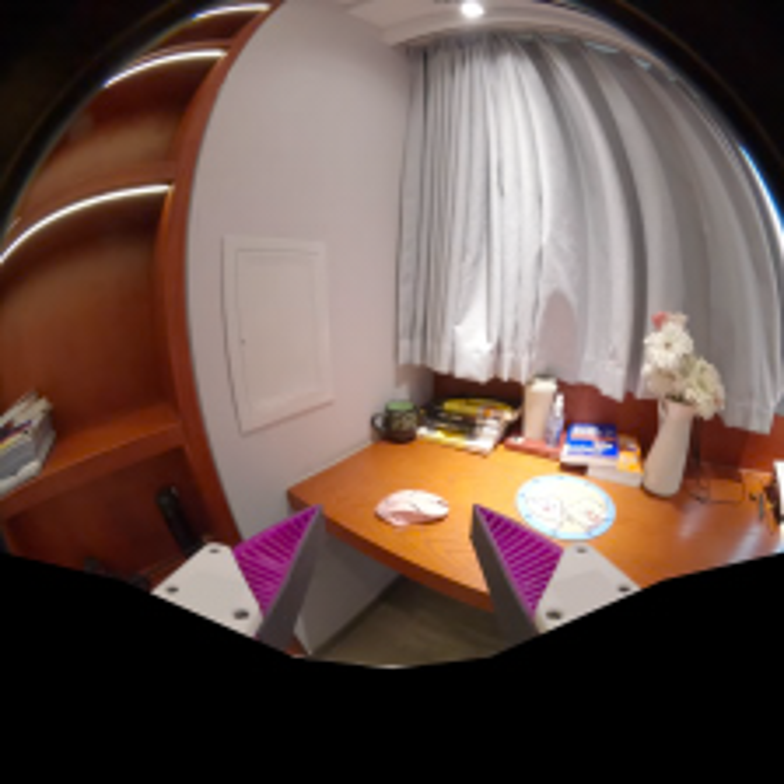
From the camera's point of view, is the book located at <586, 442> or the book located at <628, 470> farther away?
the book located at <586, 442>
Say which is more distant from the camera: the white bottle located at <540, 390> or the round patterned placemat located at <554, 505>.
the white bottle
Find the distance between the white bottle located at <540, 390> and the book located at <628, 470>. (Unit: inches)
12 in
